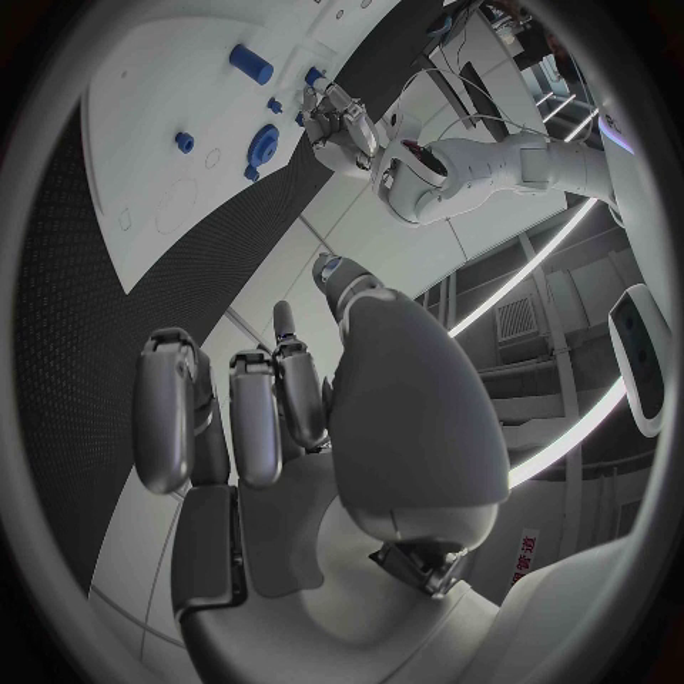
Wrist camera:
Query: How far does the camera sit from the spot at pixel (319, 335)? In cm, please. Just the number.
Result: 134.4
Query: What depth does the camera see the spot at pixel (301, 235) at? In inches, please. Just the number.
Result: 44.4
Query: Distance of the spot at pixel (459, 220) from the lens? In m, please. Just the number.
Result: 1.097
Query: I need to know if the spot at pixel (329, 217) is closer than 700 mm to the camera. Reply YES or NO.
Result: NO
